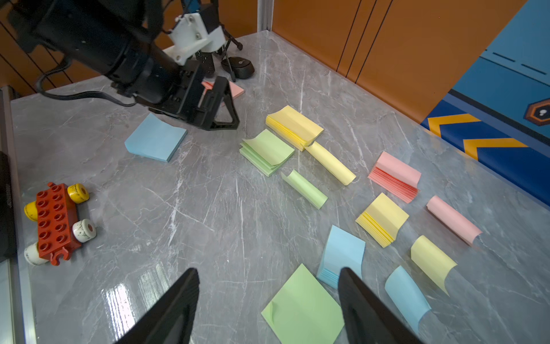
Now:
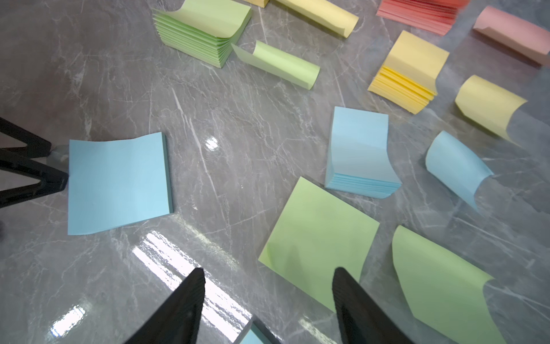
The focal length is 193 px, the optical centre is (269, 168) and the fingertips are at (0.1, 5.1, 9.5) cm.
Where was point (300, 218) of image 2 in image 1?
[295, 293]
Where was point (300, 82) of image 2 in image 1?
[314, 202]
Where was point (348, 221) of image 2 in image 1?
[327, 308]
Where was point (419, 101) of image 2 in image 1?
[385, 240]
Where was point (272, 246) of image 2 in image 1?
[274, 308]
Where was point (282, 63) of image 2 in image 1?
[305, 187]
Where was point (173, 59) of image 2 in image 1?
[241, 162]
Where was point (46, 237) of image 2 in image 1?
[127, 245]
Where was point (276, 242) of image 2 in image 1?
[276, 304]
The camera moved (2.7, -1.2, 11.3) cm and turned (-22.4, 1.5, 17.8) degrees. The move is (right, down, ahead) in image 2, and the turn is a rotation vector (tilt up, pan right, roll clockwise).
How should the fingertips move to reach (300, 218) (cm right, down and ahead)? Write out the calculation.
In image 1: (295, 293)
Lens distortion: small, but non-square pixels can throw off triangulation
Depth by eye ≈ 16.6 cm
Right of the camera ≈ 2.7 cm
Down from the camera ≈ 4.0 cm
From the fingertips = (right, down, depth) − fingertips = (2.7, 4.0, 16.6) − (0.1, 5.1, 9.5) = (2.6, -1.1, 7.1) cm
Between the fingers? no
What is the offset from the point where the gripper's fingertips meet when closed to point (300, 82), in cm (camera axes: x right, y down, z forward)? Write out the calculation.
In image 1: (314, 202)
Lens distortion: small, but non-square pixels can throw off triangulation
Depth by eye ≈ 19.7 cm
Right of the camera ≈ 3.2 cm
Down from the camera ≈ -8.1 cm
From the fingertips = (right, down, depth) − fingertips = (3.2, -8.1, 19.7) − (0.1, 5.1, 9.5) = (3.1, -13.2, 10.2) cm
Between the fingers? no
